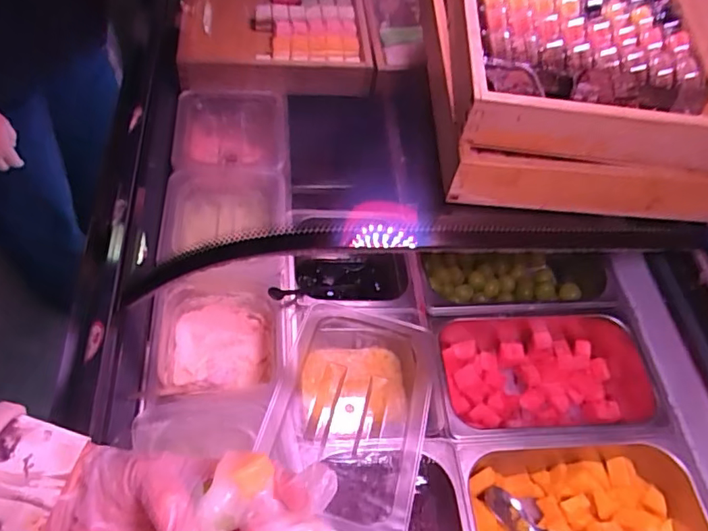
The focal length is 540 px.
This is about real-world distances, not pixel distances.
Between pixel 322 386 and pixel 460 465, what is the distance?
19.5 cm

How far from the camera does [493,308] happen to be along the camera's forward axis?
2.275 ft

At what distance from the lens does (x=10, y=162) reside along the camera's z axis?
899mm

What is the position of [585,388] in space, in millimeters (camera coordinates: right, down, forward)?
(300, 161, 714)

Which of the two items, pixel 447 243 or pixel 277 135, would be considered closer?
pixel 447 243

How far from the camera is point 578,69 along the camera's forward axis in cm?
58.0

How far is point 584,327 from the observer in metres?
0.740

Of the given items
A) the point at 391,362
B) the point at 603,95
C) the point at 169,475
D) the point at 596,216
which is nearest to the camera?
the point at 169,475

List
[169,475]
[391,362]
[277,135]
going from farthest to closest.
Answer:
1. [277,135]
2. [391,362]
3. [169,475]

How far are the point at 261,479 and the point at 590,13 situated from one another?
0.620 meters

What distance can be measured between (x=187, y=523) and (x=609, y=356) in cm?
62.6

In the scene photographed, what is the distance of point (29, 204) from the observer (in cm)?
109.5

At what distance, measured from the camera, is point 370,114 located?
3.609 ft

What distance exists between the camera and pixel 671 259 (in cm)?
66.5

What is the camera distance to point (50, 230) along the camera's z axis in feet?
3.749

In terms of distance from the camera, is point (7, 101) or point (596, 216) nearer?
point (596, 216)

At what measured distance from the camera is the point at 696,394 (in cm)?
65.0

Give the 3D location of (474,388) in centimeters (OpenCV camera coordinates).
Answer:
(15.5, 16.0, 69.9)

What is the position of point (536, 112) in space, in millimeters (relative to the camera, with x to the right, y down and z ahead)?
(165, -138, 507)

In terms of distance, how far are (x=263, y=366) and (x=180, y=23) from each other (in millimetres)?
763

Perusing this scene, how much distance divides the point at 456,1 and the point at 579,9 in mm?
156

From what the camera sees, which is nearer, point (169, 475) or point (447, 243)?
point (169, 475)

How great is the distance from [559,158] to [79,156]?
1.090m
